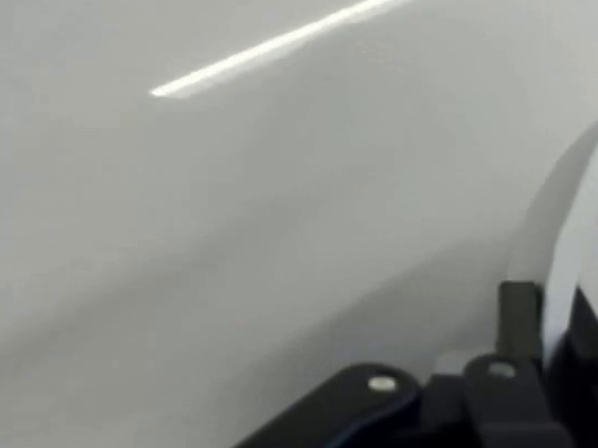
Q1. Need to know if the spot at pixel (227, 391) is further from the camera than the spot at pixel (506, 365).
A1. Yes

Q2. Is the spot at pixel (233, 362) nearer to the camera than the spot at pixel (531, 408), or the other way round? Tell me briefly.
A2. Pretty sure it's the spot at pixel (531, 408).

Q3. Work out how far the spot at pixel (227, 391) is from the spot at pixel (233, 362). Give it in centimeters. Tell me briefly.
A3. roughly 0.8 centimeters

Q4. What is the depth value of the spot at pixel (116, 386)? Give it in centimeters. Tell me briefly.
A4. 21.4 centimeters from the camera.

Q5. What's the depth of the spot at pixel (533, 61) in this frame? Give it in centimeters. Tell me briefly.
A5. The depth is 24.5 centimeters.

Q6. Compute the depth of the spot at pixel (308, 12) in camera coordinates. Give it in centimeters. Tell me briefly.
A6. The camera is 21.7 centimeters from the spot at pixel (308, 12).

